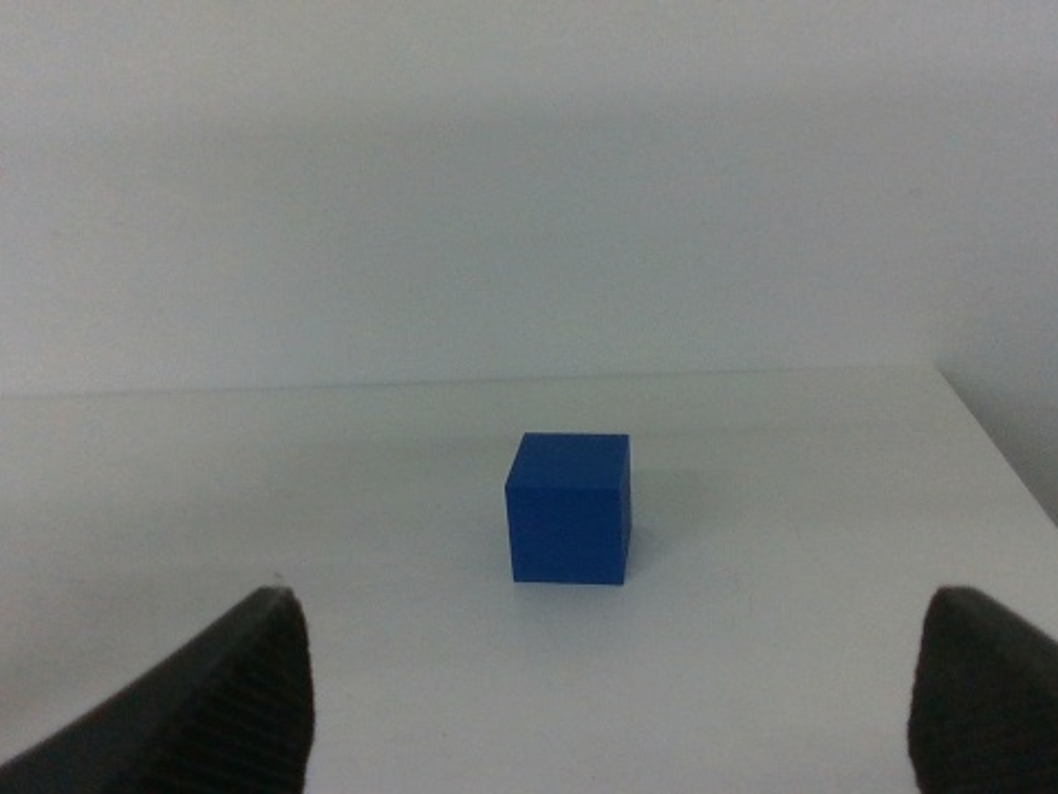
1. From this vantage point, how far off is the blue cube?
0.422 meters
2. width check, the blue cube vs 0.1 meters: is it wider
No
